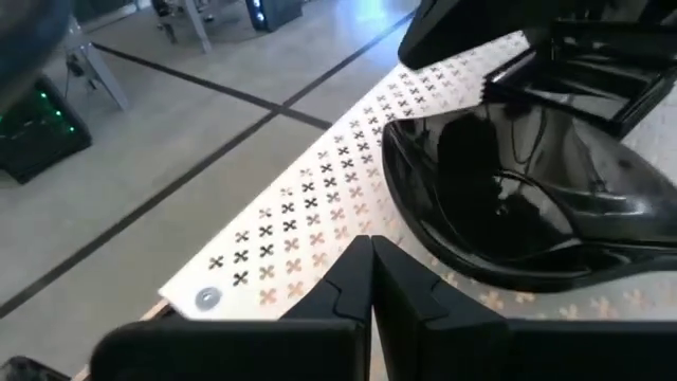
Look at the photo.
- For this photo, is the glossy black plate seen at (508, 201) or point (175, 205) closer to the camera?
(a) point (175, 205)
(b) the glossy black plate seen at (508, 201)
- b
- What depth would a depth sensor at the camera report for point (50, 233)?
(a) 5.3 feet
(b) 10.6 feet
- a
- the depth at point (381, 73)?
(a) 7.5 feet
(b) 1.6 feet
(c) 0.8 feet
(d) 3.5 feet
- a
